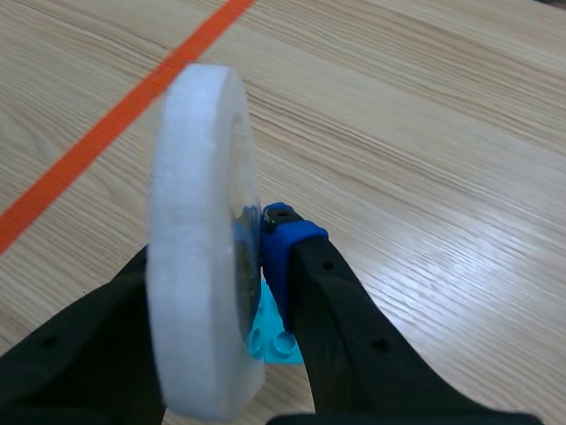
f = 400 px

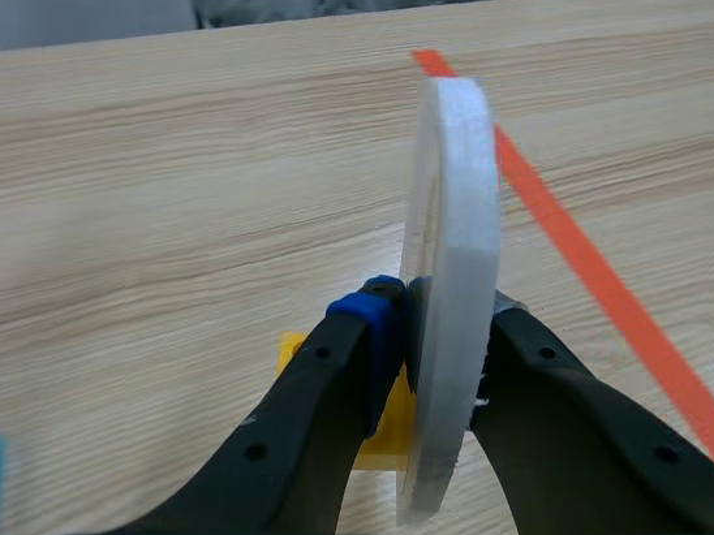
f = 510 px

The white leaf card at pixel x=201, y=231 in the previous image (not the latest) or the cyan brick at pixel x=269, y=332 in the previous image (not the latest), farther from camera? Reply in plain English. Of the two, the white leaf card at pixel x=201, y=231 in the previous image (not the latest) and the cyan brick at pixel x=269, y=332 in the previous image (not the latest), the farther is the cyan brick.
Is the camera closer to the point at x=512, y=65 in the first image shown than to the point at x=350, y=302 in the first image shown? No
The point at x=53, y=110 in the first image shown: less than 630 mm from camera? Yes
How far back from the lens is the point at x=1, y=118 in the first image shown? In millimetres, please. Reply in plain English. The camera is separated from the point at x=1, y=118 in the first image shown by 270 mm.
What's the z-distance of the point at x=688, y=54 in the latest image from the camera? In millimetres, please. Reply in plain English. The camera's distance to the point at x=688, y=54 in the latest image comes out to 390 mm.
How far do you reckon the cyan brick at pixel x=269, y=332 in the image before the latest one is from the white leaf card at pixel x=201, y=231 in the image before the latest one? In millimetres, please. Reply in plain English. Measured point to point, the cyan brick at pixel x=269, y=332 in the image before the latest one and the white leaf card at pixel x=201, y=231 in the image before the latest one are 82 mm apart.
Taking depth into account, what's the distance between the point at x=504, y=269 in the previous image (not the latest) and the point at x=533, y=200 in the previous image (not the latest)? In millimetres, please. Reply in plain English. Measured in 3D, the distance from the point at x=504, y=269 in the previous image (not the latest) to the point at x=533, y=200 in the previous image (not the latest) is 53 mm.
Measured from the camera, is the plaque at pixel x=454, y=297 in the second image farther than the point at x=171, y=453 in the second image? No
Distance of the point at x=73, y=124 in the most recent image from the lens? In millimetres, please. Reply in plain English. The point at x=73, y=124 in the most recent image is at a depth of 296 mm.
